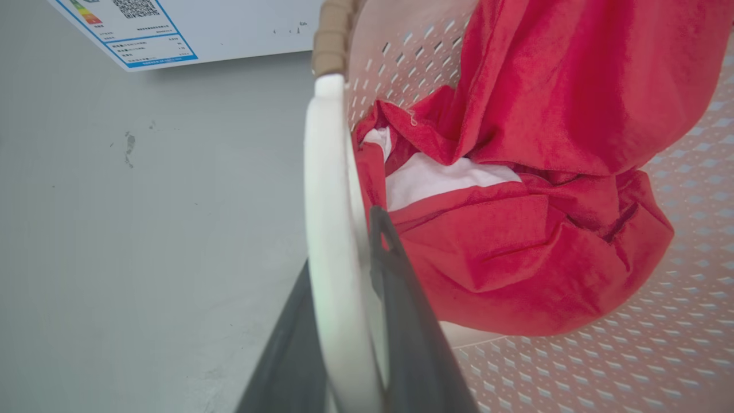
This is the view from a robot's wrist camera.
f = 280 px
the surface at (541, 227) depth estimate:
21.3cm
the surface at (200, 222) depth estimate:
28.1cm
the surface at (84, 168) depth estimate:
28.6cm
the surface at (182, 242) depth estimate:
27.6cm
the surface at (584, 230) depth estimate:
21.0cm
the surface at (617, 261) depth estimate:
20.5cm
